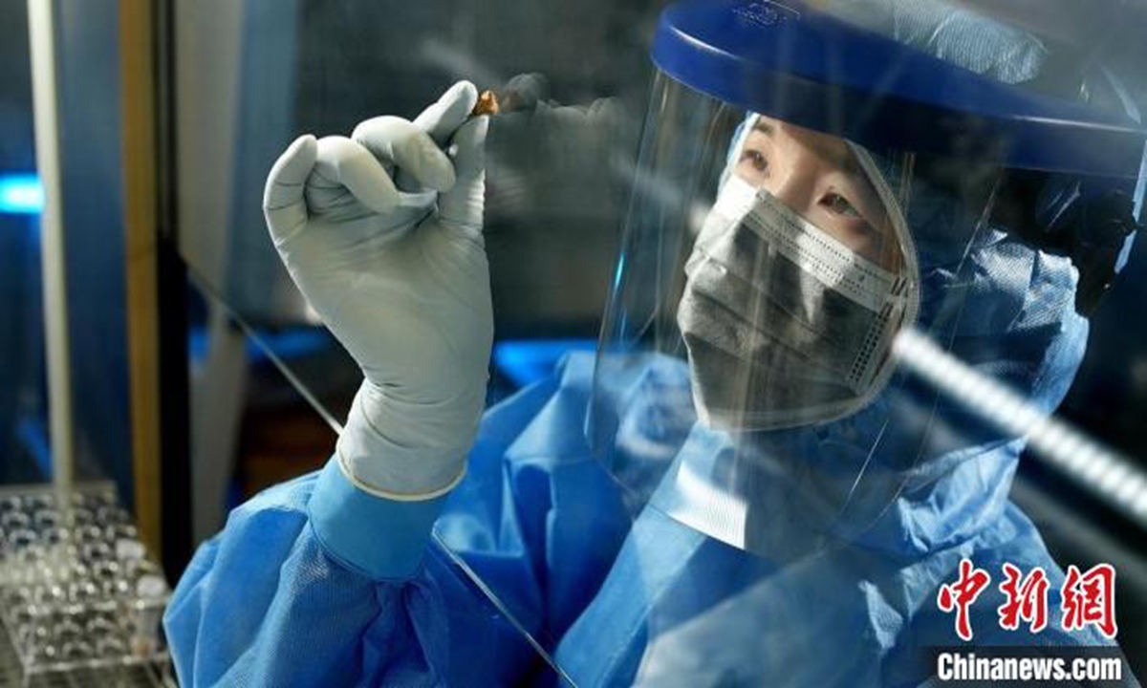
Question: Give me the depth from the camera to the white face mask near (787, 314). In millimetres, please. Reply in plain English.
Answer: From the lens, the white face mask near (787, 314) is about 1077mm away.

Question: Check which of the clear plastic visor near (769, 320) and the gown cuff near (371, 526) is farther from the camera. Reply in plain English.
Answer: Between the clear plastic visor near (769, 320) and the gown cuff near (371, 526), the more distant from the lens is the gown cuff.

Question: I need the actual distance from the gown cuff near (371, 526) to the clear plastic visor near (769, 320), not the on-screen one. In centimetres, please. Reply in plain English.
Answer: Going straight from the gown cuff near (371, 526) to the clear plastic visor near (769, 320) covers 31cm.

